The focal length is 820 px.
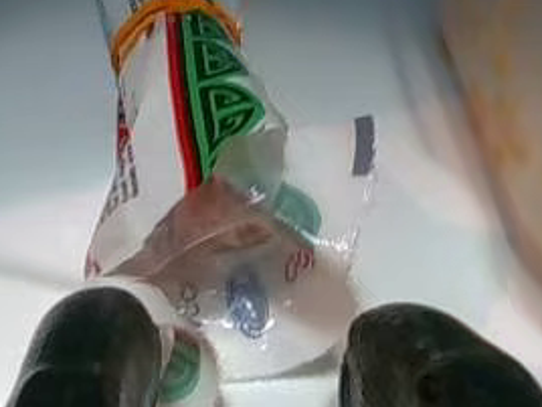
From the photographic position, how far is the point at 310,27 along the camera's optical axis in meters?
0.18

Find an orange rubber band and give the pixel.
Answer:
(166, 9)

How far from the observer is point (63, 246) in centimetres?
12.5

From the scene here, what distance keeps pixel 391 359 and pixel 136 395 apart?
3.1cm

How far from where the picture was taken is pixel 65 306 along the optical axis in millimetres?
108

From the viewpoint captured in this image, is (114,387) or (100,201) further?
(100,201)

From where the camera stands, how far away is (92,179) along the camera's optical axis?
0.14m

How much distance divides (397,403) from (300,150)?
0.06 metres

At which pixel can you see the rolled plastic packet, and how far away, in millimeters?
(197, 120), 134 millimeters

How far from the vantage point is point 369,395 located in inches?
4.05

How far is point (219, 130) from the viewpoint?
13.1 cm

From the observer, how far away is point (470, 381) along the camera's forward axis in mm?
81

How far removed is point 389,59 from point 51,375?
11.5 cm

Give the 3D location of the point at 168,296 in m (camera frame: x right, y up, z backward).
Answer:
(-0.016, -0.015, -0.126)

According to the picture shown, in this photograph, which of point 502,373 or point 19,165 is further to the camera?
point 19,165

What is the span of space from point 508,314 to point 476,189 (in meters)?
0.03

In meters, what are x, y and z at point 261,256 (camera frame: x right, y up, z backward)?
(-0.002, -0.008, -0.127)

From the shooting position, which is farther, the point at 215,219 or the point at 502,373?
the point at 215,219

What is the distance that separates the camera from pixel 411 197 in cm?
15.1
